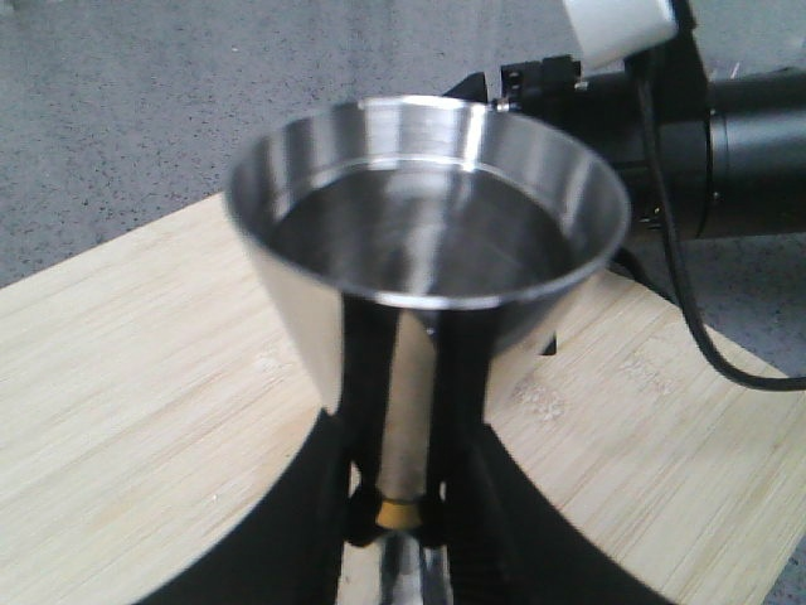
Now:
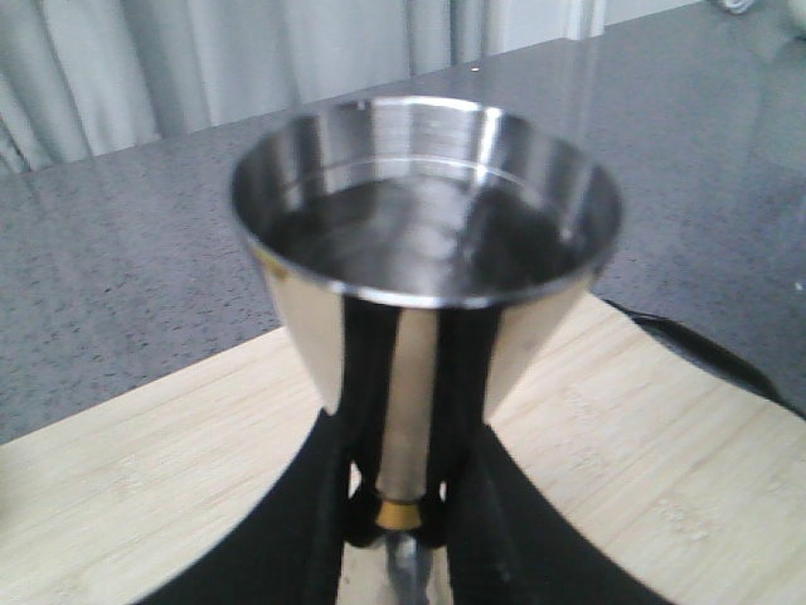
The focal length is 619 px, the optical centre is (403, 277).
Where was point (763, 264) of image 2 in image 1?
hidden
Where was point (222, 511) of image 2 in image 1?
[74, 423]
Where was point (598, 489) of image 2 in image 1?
hidden
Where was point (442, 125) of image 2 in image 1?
moved
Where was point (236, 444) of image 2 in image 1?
[91, 353]
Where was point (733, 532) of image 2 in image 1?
[589, 409]
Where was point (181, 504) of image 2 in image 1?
[29, 419]
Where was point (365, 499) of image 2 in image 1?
on the gripper
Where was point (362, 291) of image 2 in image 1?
moved
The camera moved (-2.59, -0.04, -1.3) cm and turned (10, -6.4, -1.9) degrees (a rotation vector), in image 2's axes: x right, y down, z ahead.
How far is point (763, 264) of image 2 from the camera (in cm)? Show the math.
In image 1: hidden, so can't triangulate
Estimated depth ≈ 39.4 cm
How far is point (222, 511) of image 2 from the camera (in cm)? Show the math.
In image 1: (74, 423)
Lens distortion: small
With the camera's turn undone = (74, 423) rotated by (-10, 6.4, 1.9) degrees = (136, 522)
Disparity in x = 136 - 222 = -86 px
Pixels from centre = 136 - 403 = -267 px
Depth = (focal length × move right - pixels from centre × move ahead) / disparity = (619 × (-2.59) - (-267) × (-1.3)) / (-86) = (-1603.21 - 347.1) / (-86) = -1950.31 / (-86) = 22.7 cm
